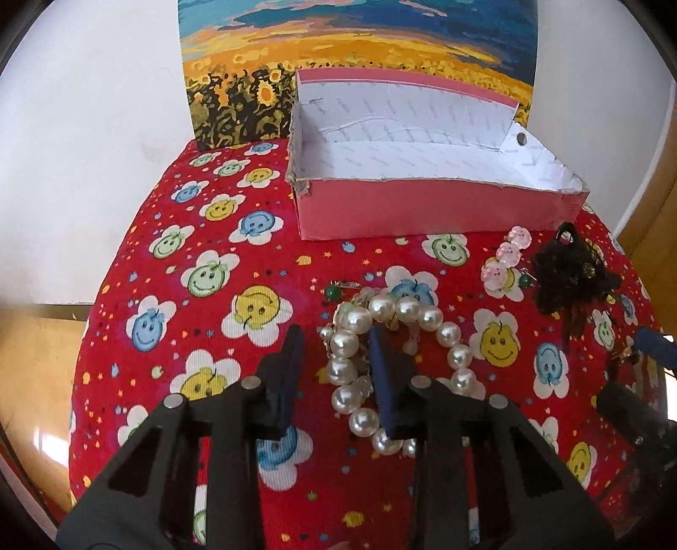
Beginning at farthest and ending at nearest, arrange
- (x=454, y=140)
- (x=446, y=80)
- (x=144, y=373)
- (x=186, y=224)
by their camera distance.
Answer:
1. (x=454, y=140)
2. (x=446, y=80)
3. (x=186, y=224)
4. (x=144, y=373)

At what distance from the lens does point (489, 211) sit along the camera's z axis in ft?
0.517

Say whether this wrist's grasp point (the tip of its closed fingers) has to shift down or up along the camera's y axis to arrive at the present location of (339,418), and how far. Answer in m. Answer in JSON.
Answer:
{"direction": "down", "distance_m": 0.032}

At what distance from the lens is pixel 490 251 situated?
6.55 inches

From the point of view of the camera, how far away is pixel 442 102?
0.234 meters

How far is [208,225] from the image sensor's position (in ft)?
0.604

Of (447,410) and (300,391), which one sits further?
(300,391)

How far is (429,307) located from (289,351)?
7.7 centimetres

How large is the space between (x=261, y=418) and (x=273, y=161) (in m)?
0.246

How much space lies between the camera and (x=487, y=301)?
0.140 meters

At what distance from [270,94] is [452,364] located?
319 millimetres

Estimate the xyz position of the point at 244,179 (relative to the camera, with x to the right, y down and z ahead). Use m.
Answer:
(-0.085, -0.086, 0.227)

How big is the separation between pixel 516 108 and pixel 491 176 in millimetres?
118

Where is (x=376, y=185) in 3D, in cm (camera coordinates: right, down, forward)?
(2.3, -4.6, 13.7)

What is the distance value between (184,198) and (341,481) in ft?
0.824

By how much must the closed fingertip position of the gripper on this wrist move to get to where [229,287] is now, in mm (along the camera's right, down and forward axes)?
(-63, -24, 17)

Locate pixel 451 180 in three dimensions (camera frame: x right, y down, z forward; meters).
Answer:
(0.068, -0.052, 0.133)

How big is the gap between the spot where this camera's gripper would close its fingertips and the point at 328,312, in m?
0.015

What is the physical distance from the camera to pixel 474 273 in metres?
0.154

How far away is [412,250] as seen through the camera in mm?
165

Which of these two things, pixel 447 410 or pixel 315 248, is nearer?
pixel 447 410

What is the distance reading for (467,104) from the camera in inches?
9.07

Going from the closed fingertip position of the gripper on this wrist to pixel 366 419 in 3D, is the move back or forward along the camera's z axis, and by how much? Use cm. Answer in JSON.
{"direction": "back", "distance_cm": 3.5}

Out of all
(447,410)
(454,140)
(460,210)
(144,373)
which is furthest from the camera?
(454,140)

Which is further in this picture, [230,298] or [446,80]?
[446,80]

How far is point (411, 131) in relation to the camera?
0.268 m

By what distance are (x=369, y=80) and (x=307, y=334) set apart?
0.247 meters
